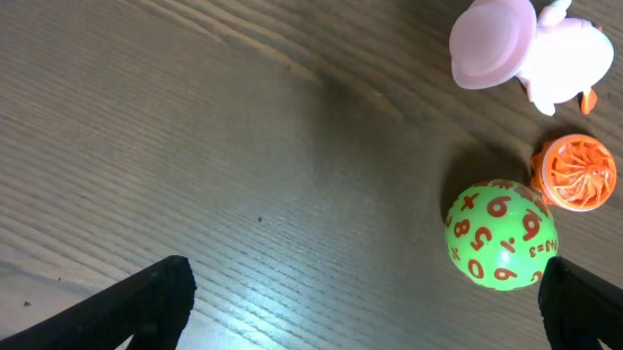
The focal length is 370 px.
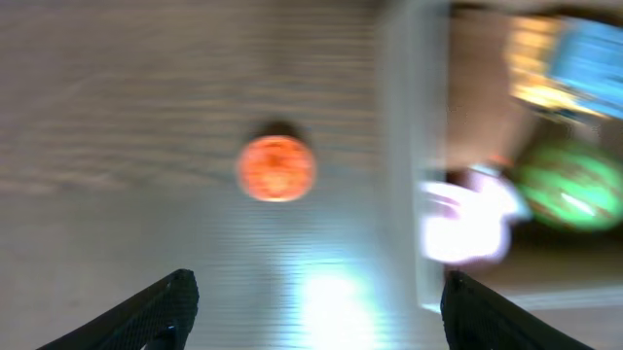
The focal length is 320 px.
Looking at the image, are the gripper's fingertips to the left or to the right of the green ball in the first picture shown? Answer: left
